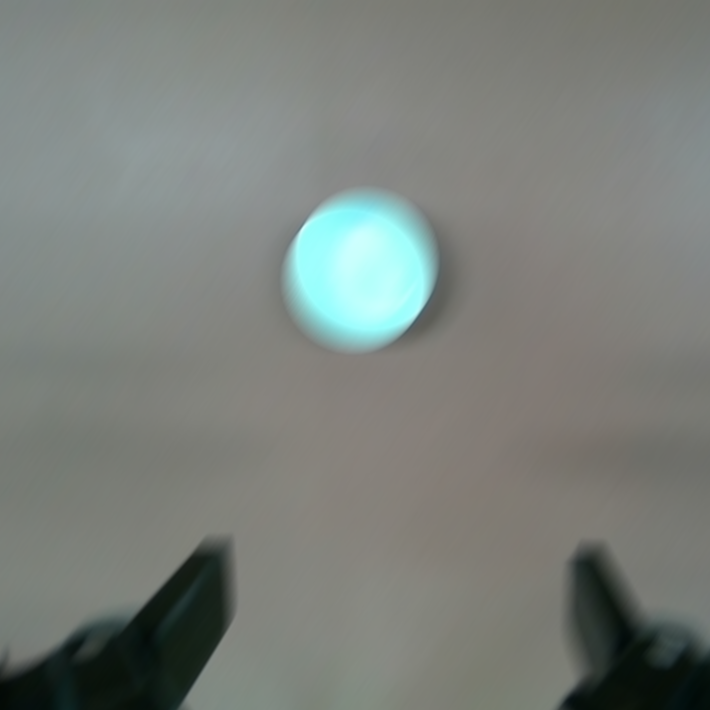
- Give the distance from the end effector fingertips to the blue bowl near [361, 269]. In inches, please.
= 15.3
